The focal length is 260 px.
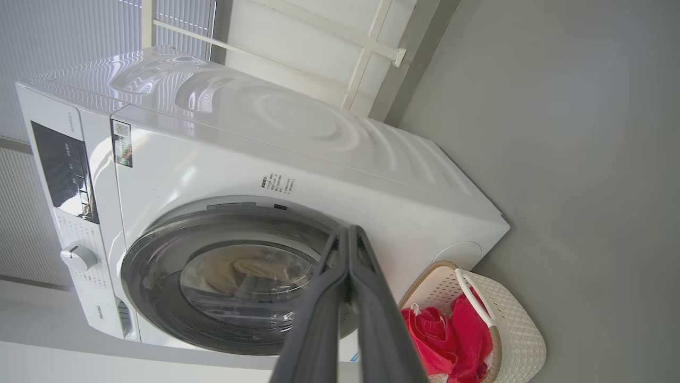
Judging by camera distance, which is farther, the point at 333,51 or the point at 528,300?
the point at 333,51

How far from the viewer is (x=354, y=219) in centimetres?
47.3

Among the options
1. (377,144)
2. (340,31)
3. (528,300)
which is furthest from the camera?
(340,31)

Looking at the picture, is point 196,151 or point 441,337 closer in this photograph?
point 196,151

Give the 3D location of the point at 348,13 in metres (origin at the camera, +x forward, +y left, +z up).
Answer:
(1.140, -0.039, 0.884)

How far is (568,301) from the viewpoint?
0.429m

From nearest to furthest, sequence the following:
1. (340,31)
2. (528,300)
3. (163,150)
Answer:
(163,150), (528,300), (340,31)

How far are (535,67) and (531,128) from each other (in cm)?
15.7

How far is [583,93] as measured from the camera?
1.559 feet

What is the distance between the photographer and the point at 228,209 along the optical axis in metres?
0.416

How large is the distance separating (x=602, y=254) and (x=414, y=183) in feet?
1.062

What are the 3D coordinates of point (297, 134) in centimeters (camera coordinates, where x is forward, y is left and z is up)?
(52.9, 8.5, 15.9)

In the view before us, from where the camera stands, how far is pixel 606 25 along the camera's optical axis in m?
0.448

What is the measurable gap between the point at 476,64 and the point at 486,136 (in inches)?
10.96

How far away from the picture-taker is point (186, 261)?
1.621ft

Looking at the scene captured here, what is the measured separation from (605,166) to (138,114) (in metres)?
0.740

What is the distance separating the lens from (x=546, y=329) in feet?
1.474

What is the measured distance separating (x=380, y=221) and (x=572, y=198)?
34.8 cm

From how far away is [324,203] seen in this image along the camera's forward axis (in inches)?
17.64

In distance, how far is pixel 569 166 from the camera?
47.6 centimetres

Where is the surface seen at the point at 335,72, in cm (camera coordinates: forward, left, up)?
(127.0, 2.2, 68.8)

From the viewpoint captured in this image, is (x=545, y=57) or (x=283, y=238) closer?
(x=283, y=238)

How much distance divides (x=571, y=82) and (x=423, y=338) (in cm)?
58.4
